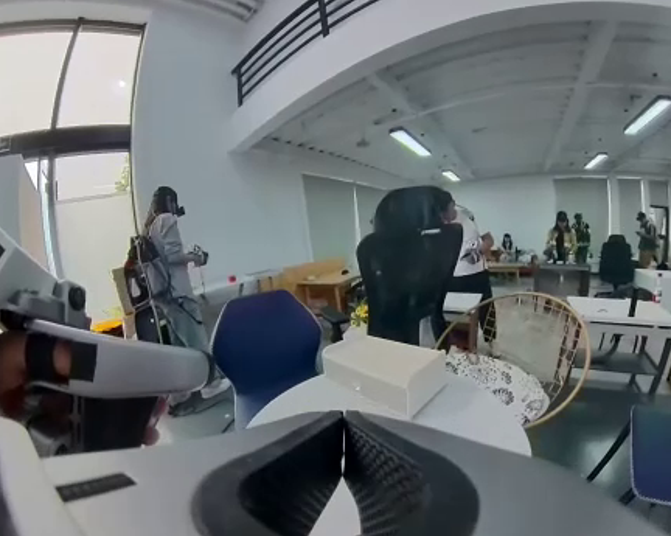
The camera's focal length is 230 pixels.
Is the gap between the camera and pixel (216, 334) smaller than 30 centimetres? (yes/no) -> no
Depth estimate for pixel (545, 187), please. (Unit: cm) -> Estimated at 387.1 centimetres.
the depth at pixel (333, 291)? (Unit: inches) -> About 127.1 inches from the camera.
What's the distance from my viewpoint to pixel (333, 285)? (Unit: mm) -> Approximately 3174 millimetres.
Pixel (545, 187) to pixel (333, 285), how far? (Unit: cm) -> It comes to 499.0 centimetres.
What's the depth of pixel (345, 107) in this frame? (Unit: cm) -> The depth is 260.3 centimetres.
